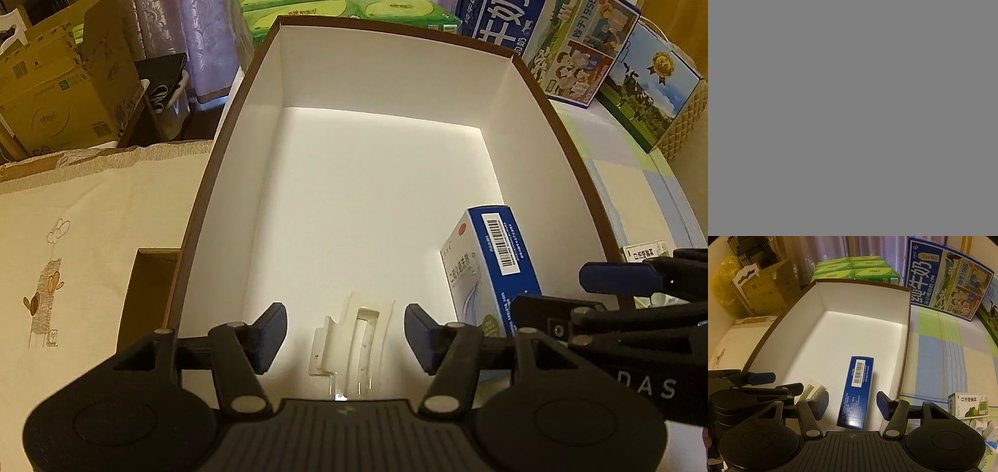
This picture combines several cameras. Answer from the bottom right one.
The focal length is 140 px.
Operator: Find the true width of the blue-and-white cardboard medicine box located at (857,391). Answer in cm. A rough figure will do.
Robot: Just about 4 cm.
